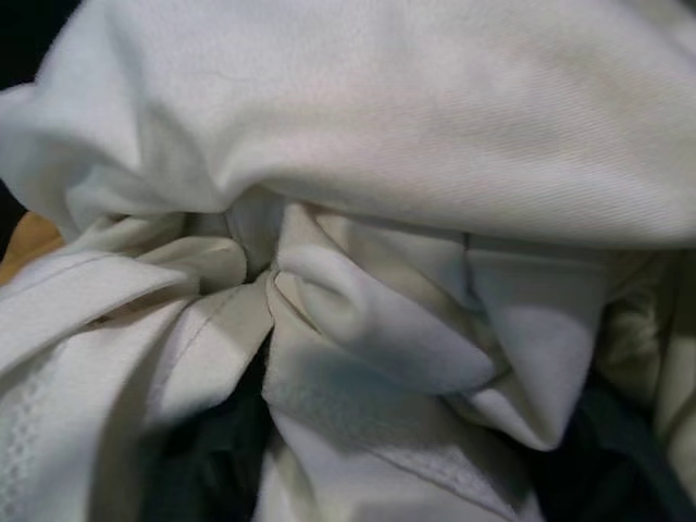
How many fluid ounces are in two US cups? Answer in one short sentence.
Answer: Two US cups hold 16 US fluid ounces.
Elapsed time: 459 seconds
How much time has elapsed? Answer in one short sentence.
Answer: The elapsed time is 459 seconds.
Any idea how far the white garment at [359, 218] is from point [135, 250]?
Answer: 4.8cm.
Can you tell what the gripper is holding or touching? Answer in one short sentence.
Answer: No gripper fingers can be made out, so I can't tell whether it is holding or touching anything.
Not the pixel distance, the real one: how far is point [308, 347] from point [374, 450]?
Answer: 1.9cm.
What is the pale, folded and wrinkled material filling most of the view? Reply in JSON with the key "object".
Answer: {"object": "fabric"}
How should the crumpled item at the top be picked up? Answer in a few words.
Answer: Pinch a fold and lift gently.
